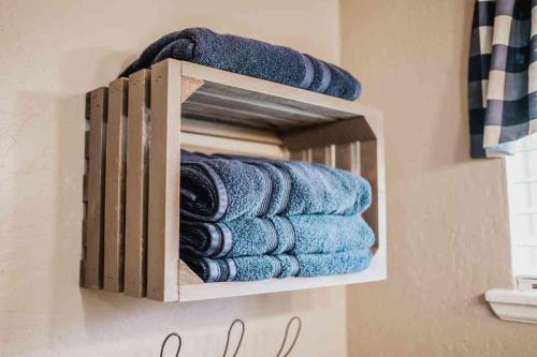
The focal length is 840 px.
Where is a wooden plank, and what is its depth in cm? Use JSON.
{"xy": [164, 182], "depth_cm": 113.5}
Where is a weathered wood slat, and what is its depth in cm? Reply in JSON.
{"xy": [138, 186], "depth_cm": 117.8}
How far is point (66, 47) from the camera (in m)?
1.296
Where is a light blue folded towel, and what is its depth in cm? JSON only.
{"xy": [275, 236], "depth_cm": 123.8}
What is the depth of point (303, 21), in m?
1.670
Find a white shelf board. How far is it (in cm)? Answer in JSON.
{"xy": [280, 284], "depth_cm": 125.9}
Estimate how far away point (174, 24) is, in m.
1.438
